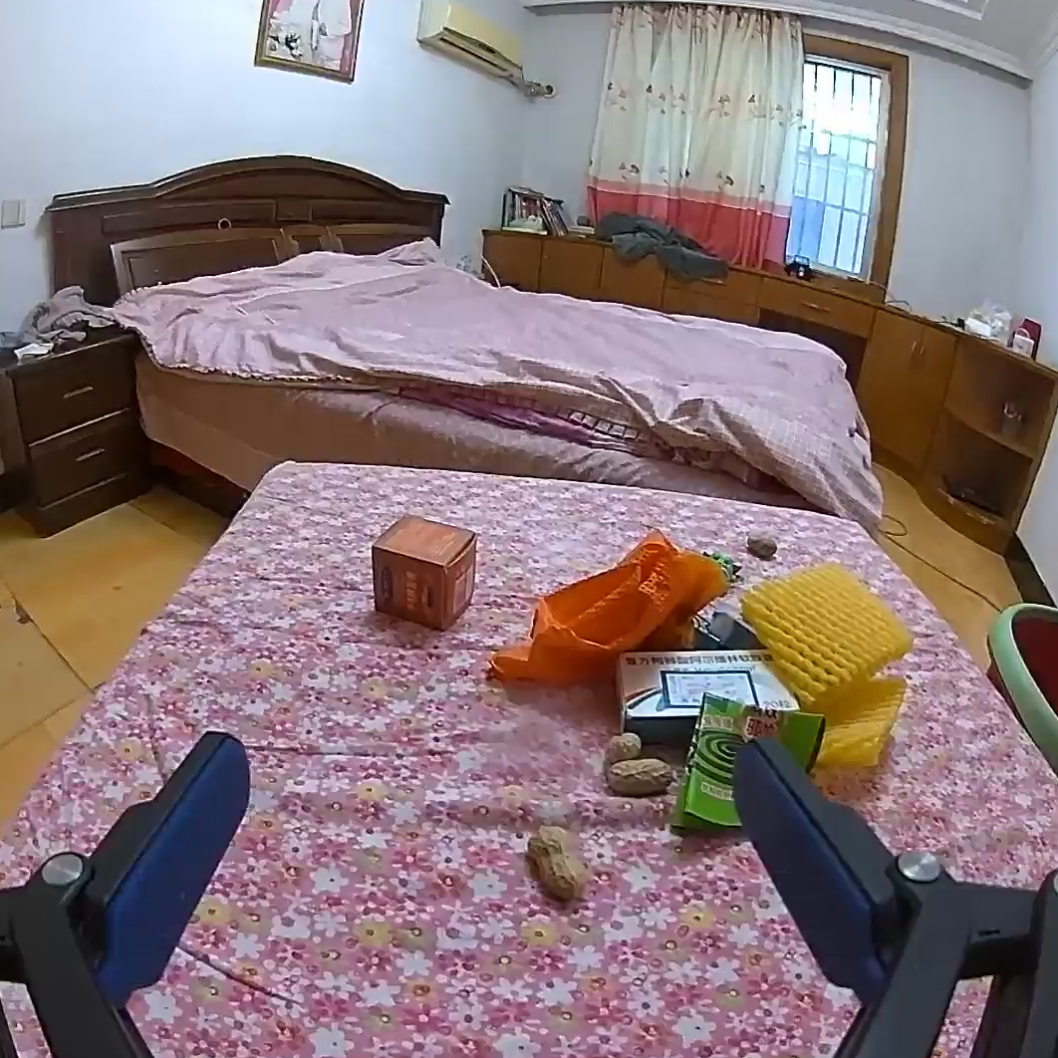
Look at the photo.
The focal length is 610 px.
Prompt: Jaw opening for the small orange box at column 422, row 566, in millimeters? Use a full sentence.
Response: The estimated width of the small orange box at column 422, row 566 is 59 millimeters.

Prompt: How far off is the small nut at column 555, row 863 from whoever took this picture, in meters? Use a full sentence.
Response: From the viewpoint of this photo, the small nut at column 555, row 863 is 0.209 meters away.

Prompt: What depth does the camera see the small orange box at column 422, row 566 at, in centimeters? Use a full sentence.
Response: Relative to the camera, the small orange box at column 422, row 566 sits at a depth of 33.0 centimeters.

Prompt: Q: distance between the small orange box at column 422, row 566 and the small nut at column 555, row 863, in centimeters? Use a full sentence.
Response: In the real scene, the small orange box at column 422, row 566 and the small nut at column 555, row 863 are separated by 17.5 centimeters, point to point.

